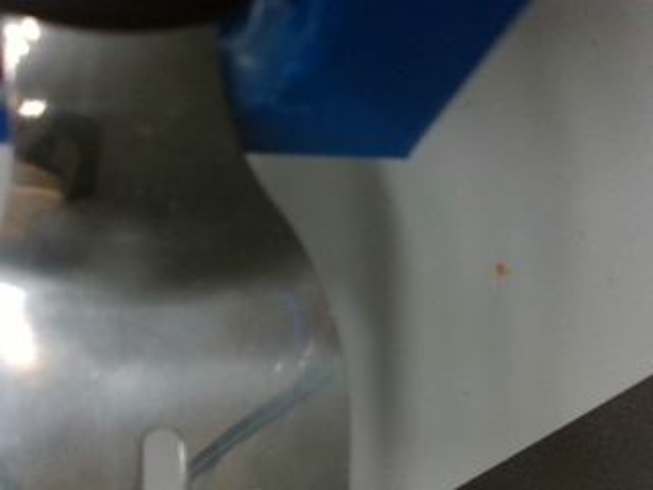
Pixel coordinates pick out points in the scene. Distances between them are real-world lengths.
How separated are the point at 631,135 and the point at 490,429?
0.070 meters

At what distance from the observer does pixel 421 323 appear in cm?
13.0

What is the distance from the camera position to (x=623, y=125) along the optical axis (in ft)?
0.398

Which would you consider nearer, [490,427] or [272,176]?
[272,176]

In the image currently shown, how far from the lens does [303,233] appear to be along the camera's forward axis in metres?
0.119

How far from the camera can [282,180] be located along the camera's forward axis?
11.5cm

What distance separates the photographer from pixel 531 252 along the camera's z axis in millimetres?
128

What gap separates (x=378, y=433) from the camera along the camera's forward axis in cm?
13.9

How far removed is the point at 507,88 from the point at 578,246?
0.037 metres

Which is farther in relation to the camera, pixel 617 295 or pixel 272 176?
pixel 617 295

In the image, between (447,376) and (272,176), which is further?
(447,376)

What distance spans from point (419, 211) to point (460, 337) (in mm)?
31

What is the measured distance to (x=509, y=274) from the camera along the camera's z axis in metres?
0.129

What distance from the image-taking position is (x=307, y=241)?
120 mm

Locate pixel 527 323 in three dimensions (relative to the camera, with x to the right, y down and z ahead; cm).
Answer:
(4.1, 1.7, 13.4)

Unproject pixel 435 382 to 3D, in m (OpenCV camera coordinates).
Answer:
(0.022, 0.031, 0.136)

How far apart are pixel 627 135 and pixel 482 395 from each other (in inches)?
2.44

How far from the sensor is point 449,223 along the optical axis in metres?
0.123

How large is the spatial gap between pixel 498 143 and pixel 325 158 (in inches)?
1.31

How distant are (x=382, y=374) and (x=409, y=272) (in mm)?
24

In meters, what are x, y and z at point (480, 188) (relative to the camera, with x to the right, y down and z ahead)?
(0.028, -0.010, 0.122)
